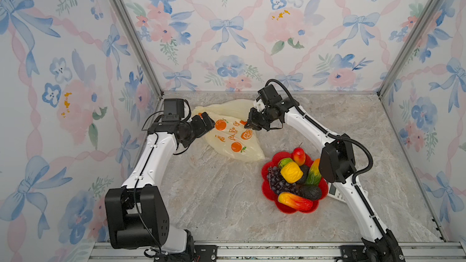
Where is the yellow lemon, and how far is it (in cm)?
(292, 173), 83.3 cm
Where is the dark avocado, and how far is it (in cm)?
(312, 191), 82.9 cm
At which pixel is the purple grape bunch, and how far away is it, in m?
(277, 182), 0.883 m
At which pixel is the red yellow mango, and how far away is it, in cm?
(291, 200), 81.0 cm
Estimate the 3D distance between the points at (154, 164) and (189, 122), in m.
0.290
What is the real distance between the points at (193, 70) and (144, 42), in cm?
24.7
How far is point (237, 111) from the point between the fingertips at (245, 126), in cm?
9.6
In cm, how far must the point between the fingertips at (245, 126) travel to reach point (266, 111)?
16.2
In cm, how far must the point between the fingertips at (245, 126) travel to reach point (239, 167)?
17.4
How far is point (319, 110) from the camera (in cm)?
117.8
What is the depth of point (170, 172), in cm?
95.1
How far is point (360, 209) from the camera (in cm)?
66.6
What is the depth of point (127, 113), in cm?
99.6
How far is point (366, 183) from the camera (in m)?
0.937
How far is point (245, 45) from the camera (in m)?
1.082
